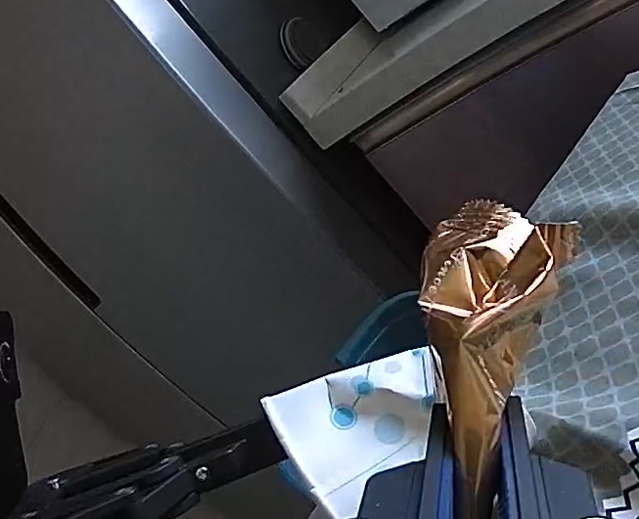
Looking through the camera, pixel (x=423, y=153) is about 0.663 metres away.
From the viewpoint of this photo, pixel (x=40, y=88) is 0.718 metres away.
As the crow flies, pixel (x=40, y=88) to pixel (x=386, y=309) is 0.556 metres.
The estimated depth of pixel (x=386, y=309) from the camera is 0.499 metres.
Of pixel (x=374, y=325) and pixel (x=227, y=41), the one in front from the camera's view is pixel (x=374, y=325).
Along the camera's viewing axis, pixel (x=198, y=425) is 1.137 metres out.
